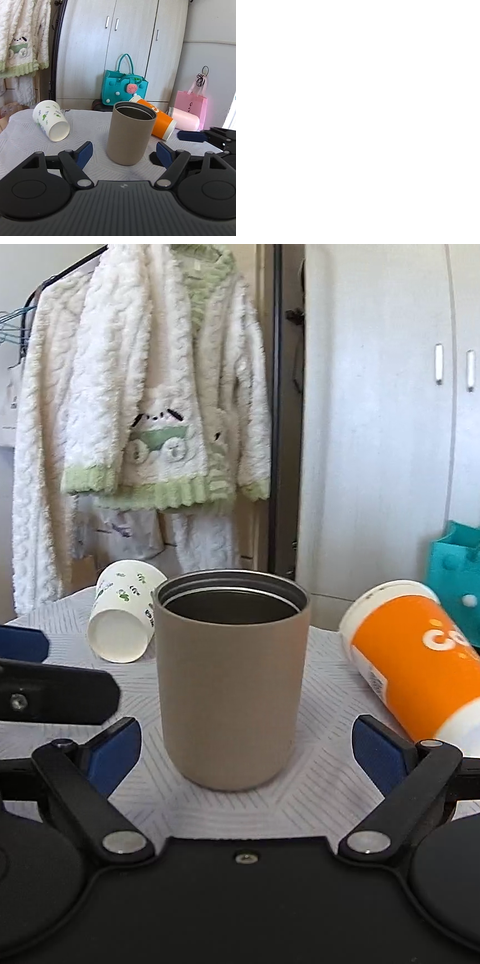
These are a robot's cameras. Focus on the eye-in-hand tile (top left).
**For this image, determine the depth of the taupe metal-lined cup @ (129, 134). [centimetres] Use a full sentence.**
The camera sees the taupe metal-lined cup @ (129, 134) at a depth of 21.0 cm.

**depth of the white leaf-print cup @ (50, 121)
[centimetres] Use a full sentence.**
The picture puts the white leaf-print cup @ (50, 121) at a depth of 24.8 cm.

**Determine whether the white patterned table @ (21, 145) is positioned at a distance of less than 15 cm from the camera.**
no

